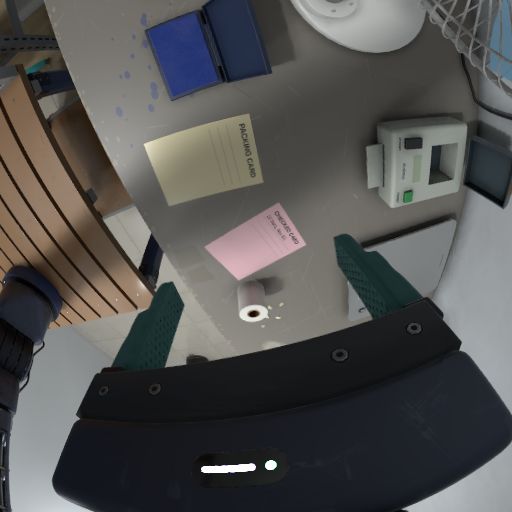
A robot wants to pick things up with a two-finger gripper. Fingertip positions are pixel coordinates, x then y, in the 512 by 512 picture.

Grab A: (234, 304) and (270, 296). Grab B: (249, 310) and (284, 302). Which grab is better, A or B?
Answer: A

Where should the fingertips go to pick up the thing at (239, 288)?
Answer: [[233, 303], [271, 298]]

